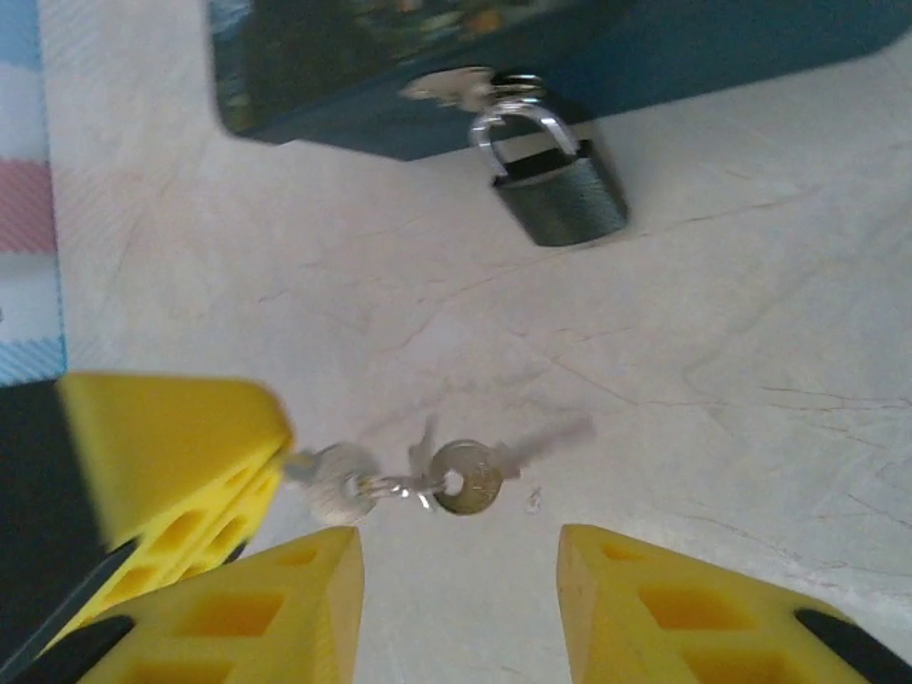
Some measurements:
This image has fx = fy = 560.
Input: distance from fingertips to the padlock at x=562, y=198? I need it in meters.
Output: Approx. 0.103 metres.
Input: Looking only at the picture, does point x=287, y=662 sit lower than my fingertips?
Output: Yes.
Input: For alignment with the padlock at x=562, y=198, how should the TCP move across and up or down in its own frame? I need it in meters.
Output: 0.029 metres right, then 0.040 metres up.
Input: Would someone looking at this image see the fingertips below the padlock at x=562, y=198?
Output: Yes.
